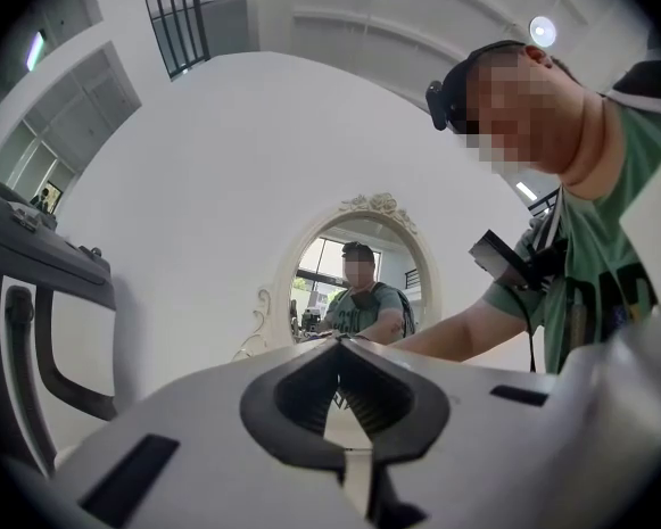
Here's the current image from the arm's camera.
The range from the camera to pixel (288, 275) is 49.1 cm.
Depth-wise, of pixel (432, 236) and pixel (208, 253), the nearer is pixel (208, 253).
The distance between the lens and pixel (216, 164) is 58.3 cm.
Seen from the camera, pixel (229, 332) lies at a depth of 43.6 cm.
Comparing pixel (263, 224) and pixel (418, 145), the more distant object is pixel (418, 145).
A straight line from pixel (229, 332) to pixel (263, 224) would be 34.2 cm long.
